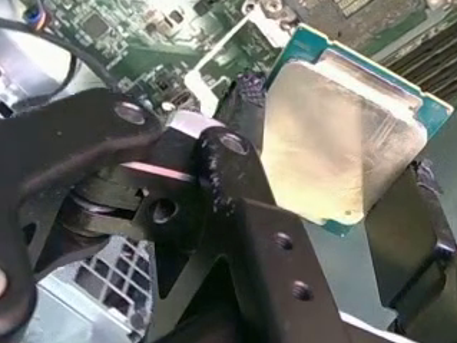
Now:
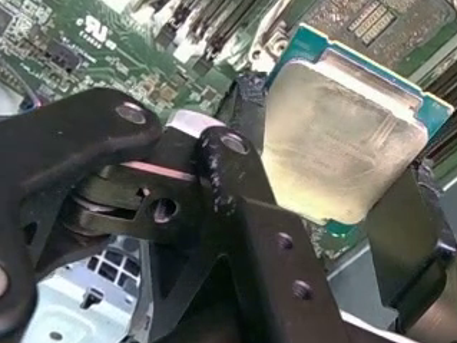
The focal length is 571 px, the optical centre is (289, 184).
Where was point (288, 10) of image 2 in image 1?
out of view
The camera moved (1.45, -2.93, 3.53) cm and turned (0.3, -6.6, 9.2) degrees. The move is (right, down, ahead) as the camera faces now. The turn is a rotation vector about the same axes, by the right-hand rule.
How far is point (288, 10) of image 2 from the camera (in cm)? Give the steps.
Same point in image 1: out of view, so can't triangulate
Estimated depth ~ 25.5 cm
